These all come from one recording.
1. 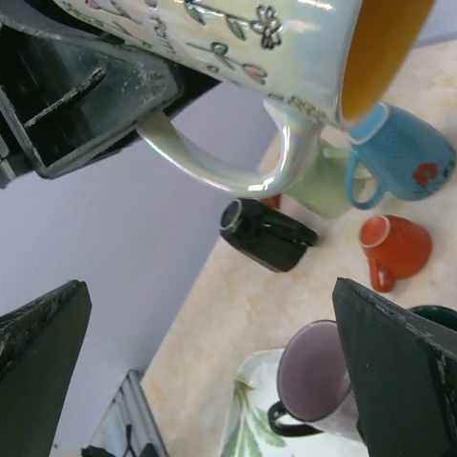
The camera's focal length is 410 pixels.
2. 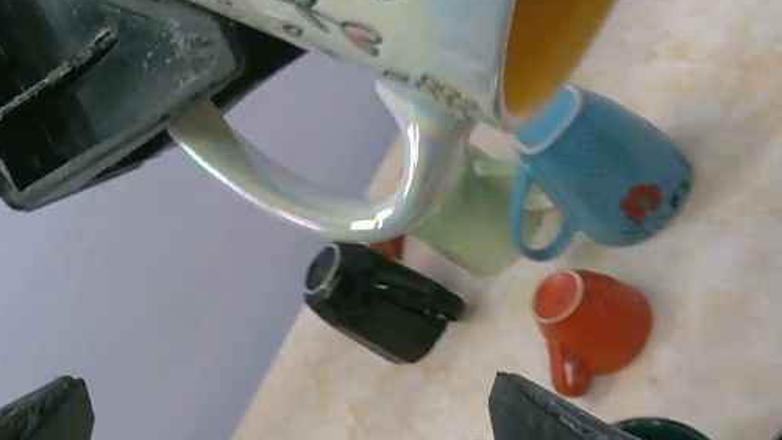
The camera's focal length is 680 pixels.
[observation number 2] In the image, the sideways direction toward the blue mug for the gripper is right.
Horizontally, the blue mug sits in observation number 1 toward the right.
